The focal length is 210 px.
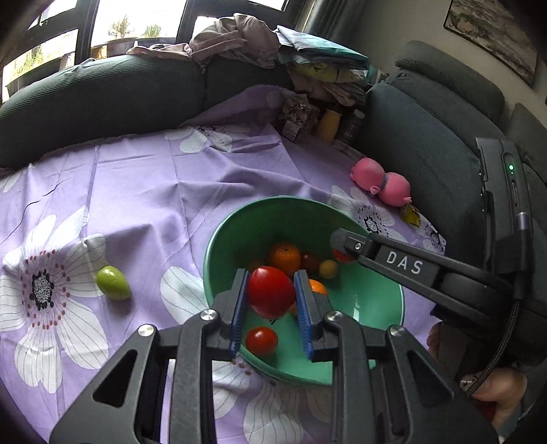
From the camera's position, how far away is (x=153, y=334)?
0.063 m

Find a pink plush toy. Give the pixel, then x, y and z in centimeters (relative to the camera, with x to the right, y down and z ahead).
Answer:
(381, 181), at (27.2, -10.8, 48.1)

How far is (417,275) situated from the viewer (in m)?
0.069

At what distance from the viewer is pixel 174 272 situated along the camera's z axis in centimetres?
19.1

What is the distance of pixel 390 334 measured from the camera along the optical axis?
0.064 m

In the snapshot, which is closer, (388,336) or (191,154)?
(388,336)

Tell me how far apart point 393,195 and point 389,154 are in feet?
0.683

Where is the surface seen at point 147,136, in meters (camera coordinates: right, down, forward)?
(-0.296, -0.203, 0.395)

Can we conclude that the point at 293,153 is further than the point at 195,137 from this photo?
Yes

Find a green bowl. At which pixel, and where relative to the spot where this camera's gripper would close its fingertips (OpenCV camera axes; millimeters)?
(236, 232), offset (-40, -26, 84)

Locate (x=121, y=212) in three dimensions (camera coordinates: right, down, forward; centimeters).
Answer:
(-21.5, -1.6, 23.7)

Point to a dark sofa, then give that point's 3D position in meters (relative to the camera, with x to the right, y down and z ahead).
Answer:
[420,143], at (0.478, -0.262, 0.531)

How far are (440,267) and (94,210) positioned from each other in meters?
0.358

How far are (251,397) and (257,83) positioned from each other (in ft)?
2.173

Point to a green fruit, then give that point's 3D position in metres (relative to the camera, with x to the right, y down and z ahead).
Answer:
(112, 282), at (-0.165, 0.060, 0.161)

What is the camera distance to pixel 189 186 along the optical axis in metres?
0.296

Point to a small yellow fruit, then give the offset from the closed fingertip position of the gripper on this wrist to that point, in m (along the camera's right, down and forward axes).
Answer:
(328, 268), offset (0.069, 0.023, 0.130)

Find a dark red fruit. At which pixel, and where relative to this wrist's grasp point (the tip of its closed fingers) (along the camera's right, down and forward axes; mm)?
[309,261], offset (44, 13, 130)

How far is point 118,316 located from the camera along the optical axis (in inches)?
6.35

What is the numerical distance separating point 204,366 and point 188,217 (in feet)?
0.819

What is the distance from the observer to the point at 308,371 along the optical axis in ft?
0.564

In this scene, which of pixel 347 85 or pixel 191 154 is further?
pixel 347 85

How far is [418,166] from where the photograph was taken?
0.531 meters
